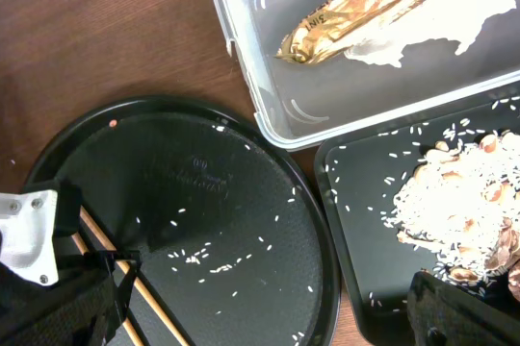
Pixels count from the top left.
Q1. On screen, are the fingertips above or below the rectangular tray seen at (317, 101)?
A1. below

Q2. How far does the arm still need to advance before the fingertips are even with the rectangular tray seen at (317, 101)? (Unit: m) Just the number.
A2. 0.221

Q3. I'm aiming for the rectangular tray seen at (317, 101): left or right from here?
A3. right

